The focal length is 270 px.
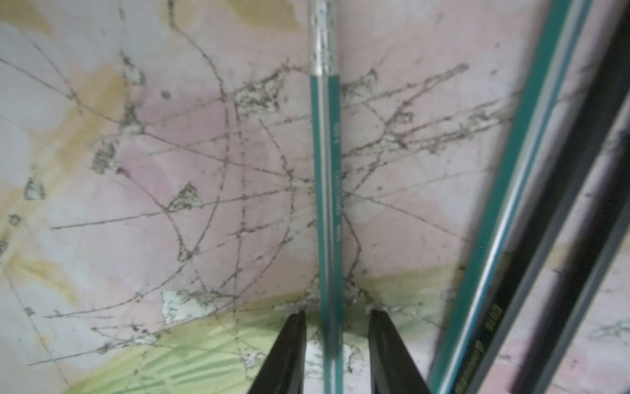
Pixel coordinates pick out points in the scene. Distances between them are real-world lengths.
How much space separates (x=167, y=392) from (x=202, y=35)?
0.433ft

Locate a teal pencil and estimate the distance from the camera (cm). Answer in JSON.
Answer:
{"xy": [325, 156], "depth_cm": 7.4}

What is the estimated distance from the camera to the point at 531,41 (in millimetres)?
59

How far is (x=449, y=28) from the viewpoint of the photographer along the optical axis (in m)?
0.060

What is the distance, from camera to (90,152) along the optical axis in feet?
0.283

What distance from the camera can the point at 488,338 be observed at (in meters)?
0.088

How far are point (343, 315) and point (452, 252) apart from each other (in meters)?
0.042

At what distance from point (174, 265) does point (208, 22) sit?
0.072m

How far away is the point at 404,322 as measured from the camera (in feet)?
0.318

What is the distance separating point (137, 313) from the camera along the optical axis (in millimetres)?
111

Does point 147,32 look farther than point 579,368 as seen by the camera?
No

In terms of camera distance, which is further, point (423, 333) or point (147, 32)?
point (423, 333)

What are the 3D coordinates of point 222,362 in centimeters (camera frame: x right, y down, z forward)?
(-3.5, 6.0, 11.6)

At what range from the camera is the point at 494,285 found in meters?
0.085

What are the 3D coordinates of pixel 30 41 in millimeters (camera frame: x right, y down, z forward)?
(-74, -38, 76)

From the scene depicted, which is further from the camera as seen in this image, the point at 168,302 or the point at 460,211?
the point at 168,302

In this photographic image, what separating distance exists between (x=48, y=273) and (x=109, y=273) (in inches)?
0.91

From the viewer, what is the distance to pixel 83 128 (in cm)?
8.4
